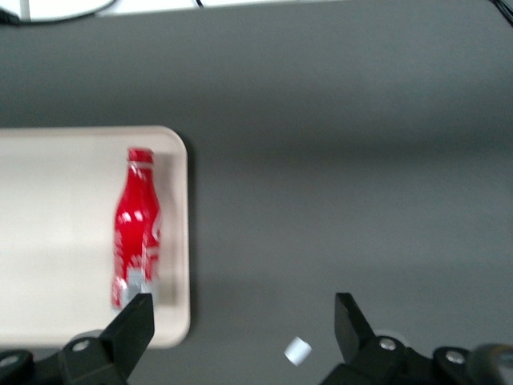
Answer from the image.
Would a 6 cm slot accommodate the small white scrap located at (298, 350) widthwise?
Yes.
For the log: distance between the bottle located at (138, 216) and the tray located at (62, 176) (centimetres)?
13.0
